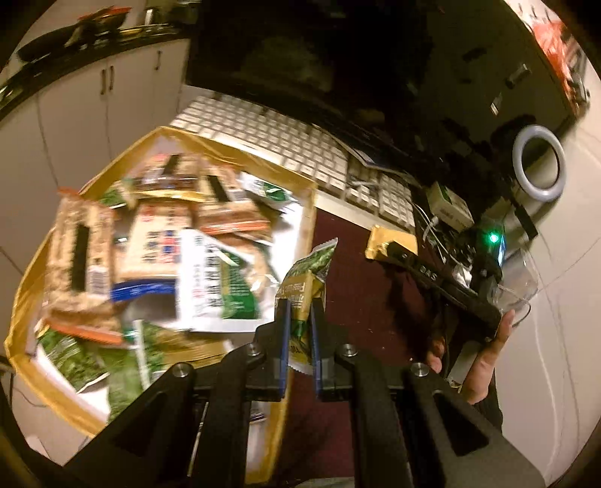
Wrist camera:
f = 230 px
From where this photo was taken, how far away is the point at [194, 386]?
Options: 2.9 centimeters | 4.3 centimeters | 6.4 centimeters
6.4 centimeters
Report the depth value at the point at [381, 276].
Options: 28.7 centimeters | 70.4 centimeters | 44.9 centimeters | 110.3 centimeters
28.7 centimeters
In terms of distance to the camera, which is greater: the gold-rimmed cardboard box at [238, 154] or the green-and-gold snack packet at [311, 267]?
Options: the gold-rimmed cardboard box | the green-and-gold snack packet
the gold-rimmed cardboard box
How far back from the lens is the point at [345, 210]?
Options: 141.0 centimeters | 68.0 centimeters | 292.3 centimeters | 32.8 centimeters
32.8 centimeters
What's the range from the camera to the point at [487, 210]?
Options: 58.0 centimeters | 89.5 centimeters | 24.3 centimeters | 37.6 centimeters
37.6 centimeters
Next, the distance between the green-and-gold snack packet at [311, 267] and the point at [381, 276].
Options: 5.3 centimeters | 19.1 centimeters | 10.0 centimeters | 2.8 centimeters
19.1 centimeters
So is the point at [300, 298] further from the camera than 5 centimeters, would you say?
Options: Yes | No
Yes
